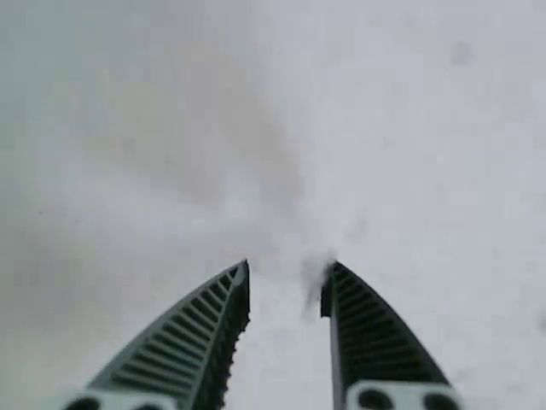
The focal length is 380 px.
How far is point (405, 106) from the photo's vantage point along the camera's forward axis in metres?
0.135

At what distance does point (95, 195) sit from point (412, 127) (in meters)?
0.118

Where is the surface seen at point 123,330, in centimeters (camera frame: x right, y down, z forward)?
(-6.4, 5.3, 16.5)

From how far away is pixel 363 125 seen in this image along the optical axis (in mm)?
136

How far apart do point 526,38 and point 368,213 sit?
78 millimetres

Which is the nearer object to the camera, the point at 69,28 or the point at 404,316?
the point at 69,28

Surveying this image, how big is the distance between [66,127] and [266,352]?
12.0 cm

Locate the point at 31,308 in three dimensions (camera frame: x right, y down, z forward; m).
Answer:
(-0.100, 0.042, 0.159)

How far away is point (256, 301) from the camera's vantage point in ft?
0.527

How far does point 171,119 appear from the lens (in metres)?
0.134

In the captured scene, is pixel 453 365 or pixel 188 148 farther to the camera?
pixel 453 365

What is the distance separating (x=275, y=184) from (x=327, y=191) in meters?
0.020

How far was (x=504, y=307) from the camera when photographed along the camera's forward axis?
0.540 feet

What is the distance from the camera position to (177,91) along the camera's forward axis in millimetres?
131

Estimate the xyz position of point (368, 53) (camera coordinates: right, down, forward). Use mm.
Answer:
(32, -51, 128)

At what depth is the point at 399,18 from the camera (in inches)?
4.92

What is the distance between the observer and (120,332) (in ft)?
0.542

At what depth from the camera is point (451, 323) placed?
0.167 metres

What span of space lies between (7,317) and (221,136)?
0.119 meters

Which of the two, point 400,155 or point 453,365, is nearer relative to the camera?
point 400,155

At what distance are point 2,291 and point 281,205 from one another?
119mm
